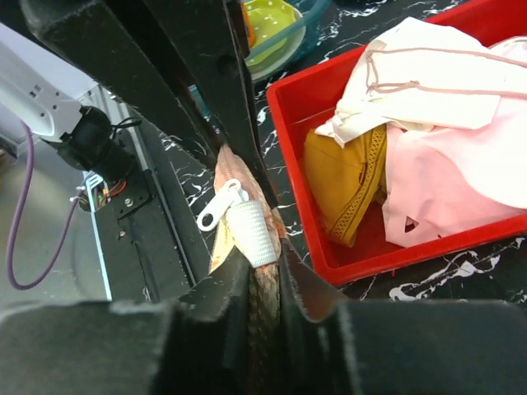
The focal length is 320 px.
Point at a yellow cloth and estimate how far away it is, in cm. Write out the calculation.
Position in the image: (347, 178)
Opposite edges: (344, 146), (351, 245)
Apparent size = √((351 - 344)² + (245 - 146)²) = 99 px
Actual size ≈ 12.6 cm
Distance = focal length · actual size / apparent size = 320 · 12.6 / 99 = 40.7 cm
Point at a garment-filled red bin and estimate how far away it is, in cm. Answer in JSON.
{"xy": [302, 99], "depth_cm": 47.0}
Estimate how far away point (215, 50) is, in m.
0.106
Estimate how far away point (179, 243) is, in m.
0.486
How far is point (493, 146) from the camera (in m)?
0.311
